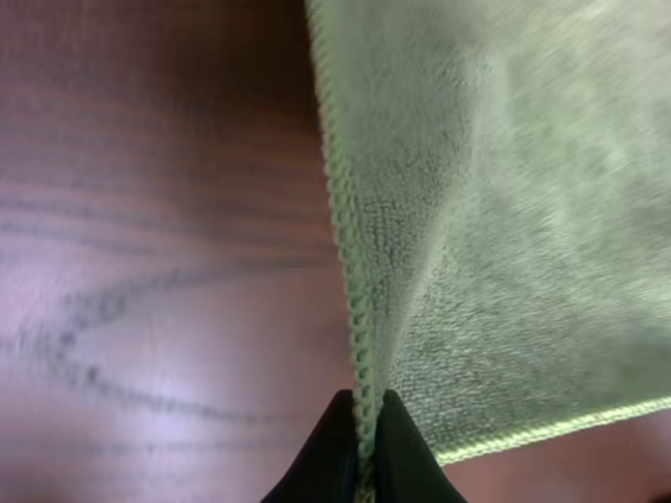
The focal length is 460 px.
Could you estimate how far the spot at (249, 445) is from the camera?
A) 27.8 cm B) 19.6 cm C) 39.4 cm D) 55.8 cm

B

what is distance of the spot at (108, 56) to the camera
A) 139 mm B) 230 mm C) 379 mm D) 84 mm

A

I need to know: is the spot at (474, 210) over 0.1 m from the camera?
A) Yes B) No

A

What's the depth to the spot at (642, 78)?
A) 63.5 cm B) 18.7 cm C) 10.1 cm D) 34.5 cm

B

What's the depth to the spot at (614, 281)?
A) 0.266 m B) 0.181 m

B

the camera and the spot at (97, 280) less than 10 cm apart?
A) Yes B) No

B

